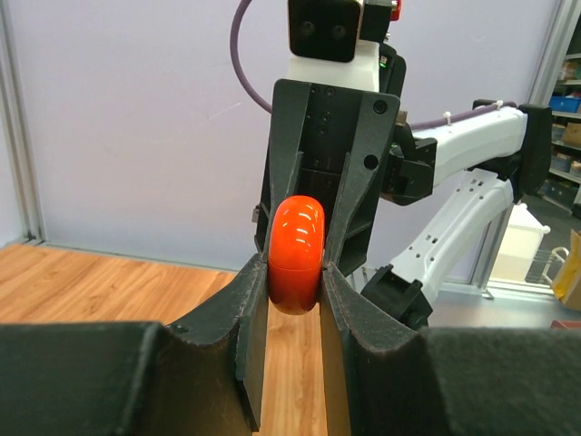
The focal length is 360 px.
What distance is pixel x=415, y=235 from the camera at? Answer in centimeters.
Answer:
79.5
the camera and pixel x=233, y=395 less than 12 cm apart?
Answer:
yes
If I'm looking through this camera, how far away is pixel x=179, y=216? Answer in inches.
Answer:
31.6
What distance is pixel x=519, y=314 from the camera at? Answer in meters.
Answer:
0.694
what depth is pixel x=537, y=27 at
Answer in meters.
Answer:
0.627
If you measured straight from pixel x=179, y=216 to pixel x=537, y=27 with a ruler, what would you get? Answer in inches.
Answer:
31.2
